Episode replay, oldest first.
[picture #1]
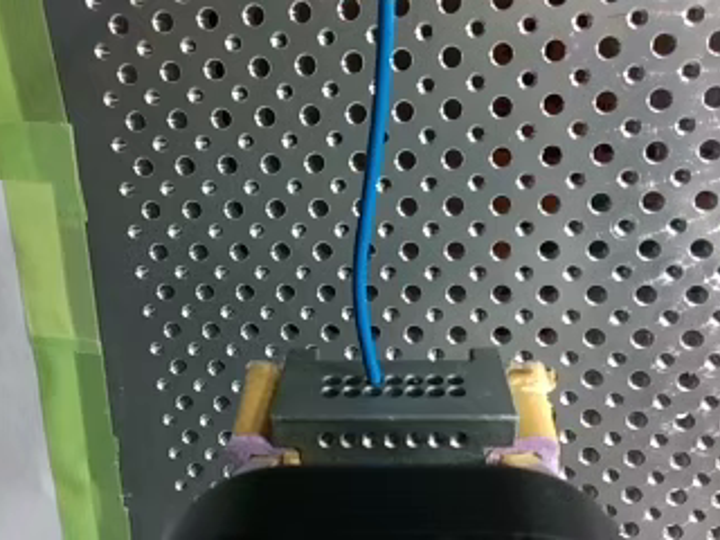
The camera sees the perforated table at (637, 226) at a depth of 27.7 centimetres.
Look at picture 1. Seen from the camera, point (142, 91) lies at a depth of 30.3 centimetres.
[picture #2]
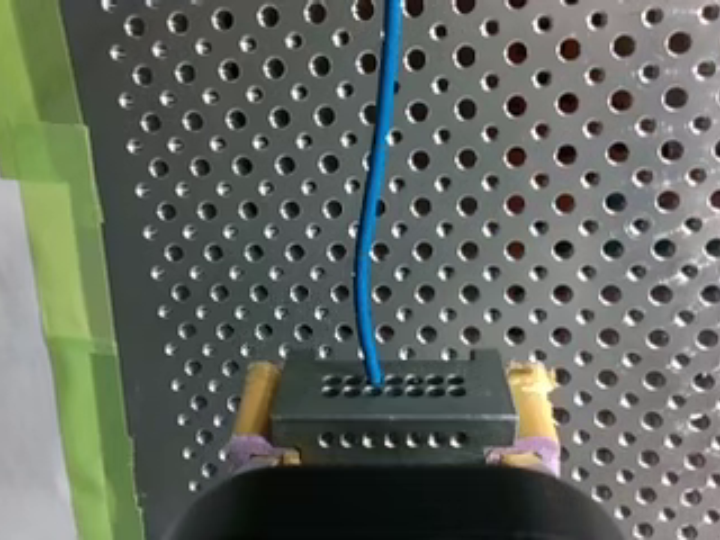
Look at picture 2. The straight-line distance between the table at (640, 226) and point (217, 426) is 22.8 centimetres.
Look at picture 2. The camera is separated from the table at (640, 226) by 28.0 centimetres.
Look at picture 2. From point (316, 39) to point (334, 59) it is 1.1 centimetres.
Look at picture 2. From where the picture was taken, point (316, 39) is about 28.3 centimetres away.
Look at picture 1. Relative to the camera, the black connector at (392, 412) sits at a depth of 12.1 centimetres.
